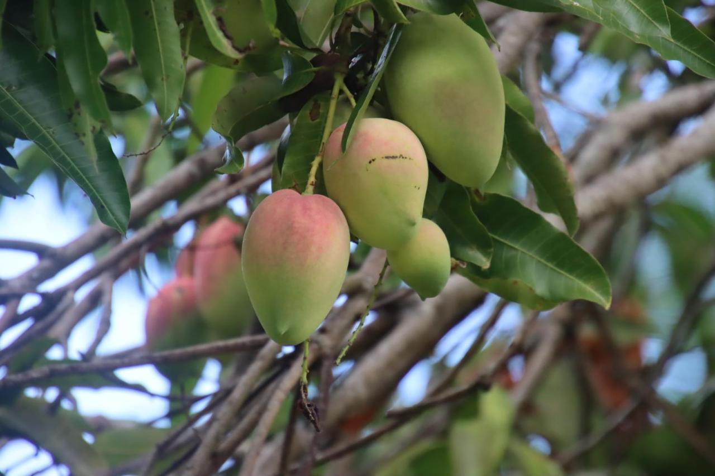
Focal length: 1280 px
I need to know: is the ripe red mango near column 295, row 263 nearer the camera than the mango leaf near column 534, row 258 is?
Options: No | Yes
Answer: Yes
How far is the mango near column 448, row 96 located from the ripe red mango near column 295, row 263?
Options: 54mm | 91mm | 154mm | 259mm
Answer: 154mm
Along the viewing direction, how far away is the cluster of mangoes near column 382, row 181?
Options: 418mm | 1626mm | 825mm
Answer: 825mm
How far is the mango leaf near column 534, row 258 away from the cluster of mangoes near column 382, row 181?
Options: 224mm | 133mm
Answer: 224mm
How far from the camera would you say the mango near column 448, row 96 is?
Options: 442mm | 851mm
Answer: 851mm
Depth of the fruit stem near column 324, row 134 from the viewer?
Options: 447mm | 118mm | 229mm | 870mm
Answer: 870mm
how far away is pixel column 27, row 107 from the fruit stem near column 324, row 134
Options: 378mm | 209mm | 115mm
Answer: 209mm
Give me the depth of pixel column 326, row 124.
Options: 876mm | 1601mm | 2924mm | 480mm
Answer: 876mm
